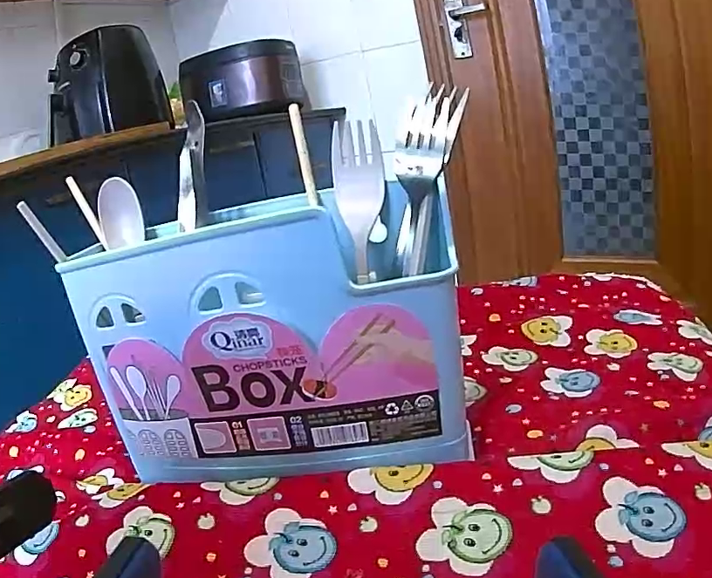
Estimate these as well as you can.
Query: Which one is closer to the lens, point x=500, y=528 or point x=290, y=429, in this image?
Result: Point x=500, y=528, I think.
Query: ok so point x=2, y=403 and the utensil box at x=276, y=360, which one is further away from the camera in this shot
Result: Point x=2, y=403.
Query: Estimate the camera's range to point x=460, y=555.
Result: Point x=460, y=555 sits about 186 mm away.
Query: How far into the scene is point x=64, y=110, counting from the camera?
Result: 965 mm from the camera.
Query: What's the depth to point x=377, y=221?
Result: It's roughly 272 mm from the lens.
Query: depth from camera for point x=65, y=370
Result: It's roughly 688 mm from the lens.
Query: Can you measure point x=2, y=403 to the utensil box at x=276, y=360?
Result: approx 574 mm
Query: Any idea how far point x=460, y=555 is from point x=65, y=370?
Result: About 683 mm.
